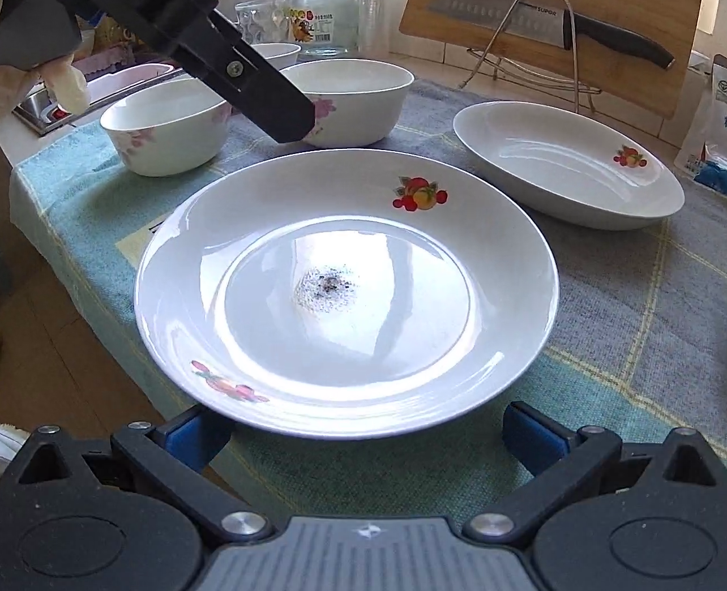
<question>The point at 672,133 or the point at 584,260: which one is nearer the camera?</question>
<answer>The point at 584,260</answer>
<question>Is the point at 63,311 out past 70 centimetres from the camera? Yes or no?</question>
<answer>Yes</answer>
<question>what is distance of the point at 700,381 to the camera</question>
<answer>17.3 centimetres</answer>
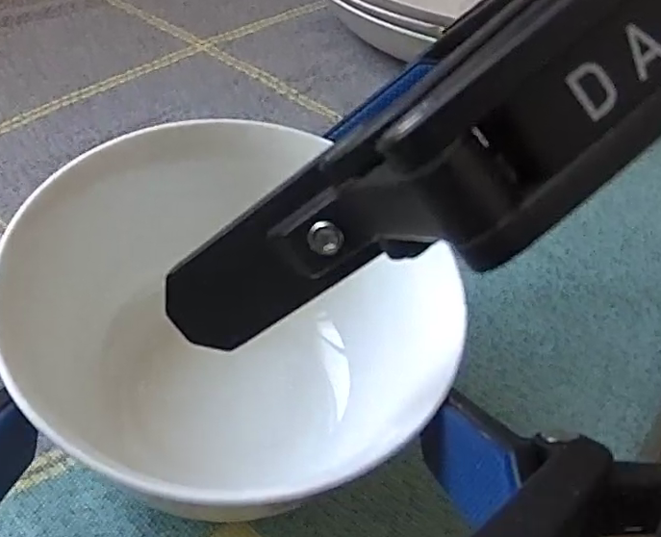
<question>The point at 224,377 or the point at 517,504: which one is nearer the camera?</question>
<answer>The point at 517,504</answer>
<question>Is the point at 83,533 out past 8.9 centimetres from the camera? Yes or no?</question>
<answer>Yes</answer>
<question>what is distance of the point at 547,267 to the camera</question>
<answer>25.6 centimetres</answer>
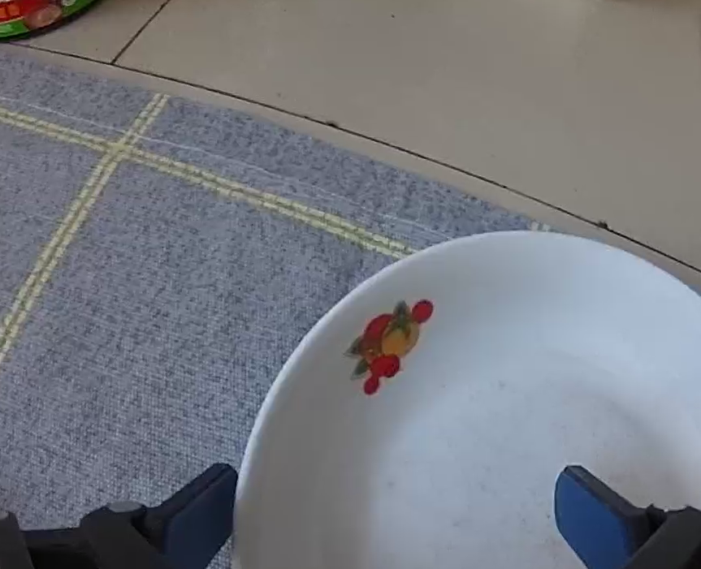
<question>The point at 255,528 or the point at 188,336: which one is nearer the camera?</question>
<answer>The point at 255,528</answer>
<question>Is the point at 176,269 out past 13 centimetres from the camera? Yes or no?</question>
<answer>Yes</answer>
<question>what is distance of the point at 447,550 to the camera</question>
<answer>14.9 centimetres</answer>
